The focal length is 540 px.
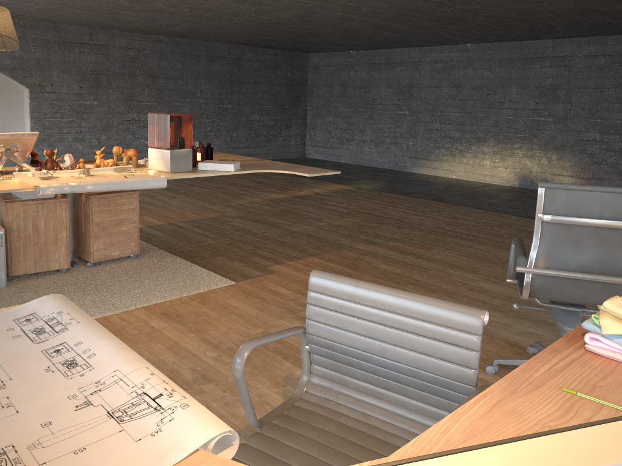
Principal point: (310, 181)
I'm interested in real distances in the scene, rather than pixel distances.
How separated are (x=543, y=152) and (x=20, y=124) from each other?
914 centimetres

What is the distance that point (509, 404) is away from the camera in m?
1.07

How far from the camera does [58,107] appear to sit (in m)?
9.44

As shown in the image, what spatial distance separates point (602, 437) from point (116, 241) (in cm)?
425

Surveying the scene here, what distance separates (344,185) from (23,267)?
5.60 m

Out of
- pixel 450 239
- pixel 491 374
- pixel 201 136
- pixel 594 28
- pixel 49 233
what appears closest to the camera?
pixel 491 374

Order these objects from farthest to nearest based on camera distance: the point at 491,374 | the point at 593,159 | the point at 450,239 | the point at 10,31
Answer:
1. the point at 593,159
2. the point at 450,239
3. the point at 10,31
4. the point at 491,374

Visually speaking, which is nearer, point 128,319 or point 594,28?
point 128,319

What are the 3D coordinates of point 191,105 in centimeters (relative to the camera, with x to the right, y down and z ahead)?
(-252, -159, 1126)

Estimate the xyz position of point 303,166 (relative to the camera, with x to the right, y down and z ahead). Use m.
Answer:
(-0.07, -0.13, 4.89)

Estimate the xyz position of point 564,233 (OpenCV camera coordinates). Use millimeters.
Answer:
(1101, 230, 2328)

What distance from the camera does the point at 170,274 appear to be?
158 inches

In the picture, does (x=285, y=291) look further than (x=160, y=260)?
No

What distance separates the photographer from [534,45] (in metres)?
9.32

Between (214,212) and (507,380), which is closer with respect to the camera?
(507,380)

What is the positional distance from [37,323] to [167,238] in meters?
3.76

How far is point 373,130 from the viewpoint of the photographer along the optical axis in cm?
1206

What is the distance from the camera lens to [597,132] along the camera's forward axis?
28.5 ft

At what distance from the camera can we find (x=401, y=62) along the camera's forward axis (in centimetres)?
1137

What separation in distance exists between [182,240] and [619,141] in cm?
709

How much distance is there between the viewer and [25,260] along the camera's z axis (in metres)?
3.77

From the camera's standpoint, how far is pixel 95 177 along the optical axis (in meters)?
3.82

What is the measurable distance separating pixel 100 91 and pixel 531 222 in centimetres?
772
